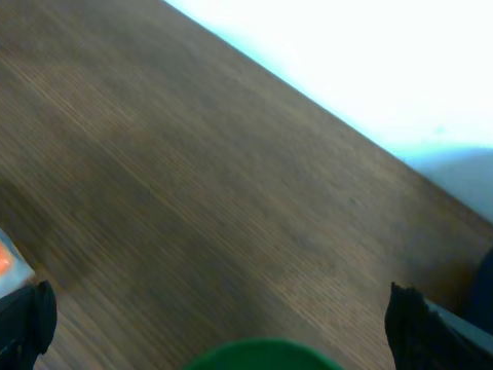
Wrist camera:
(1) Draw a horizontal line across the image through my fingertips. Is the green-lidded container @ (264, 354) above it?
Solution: no
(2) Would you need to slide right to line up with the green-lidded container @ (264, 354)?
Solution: yes
